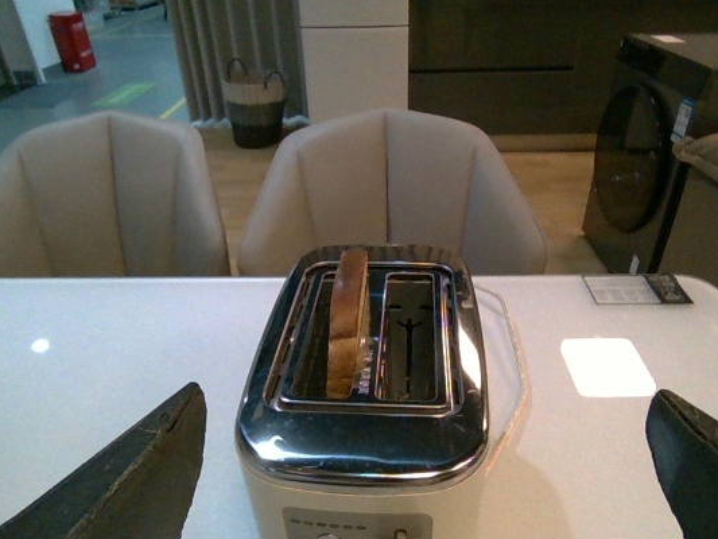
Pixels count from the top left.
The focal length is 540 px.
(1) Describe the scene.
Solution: A shiny toaster with a slice of bread in one slot stands on a white table, with the dark gripper fingers visible at both sides. Two padded chairs are behind the table. Further back are a two-tone basket, a curtain and a dark front-loading machine.
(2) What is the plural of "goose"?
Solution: The plural of "goose" is "geese".
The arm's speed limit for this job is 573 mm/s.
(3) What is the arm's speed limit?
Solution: The arm's speed limit is 573 mm/s.
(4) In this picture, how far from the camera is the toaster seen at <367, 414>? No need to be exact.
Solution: About 12 inches.
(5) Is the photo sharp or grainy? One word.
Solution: Grainy
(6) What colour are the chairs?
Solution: The chairs are beige.
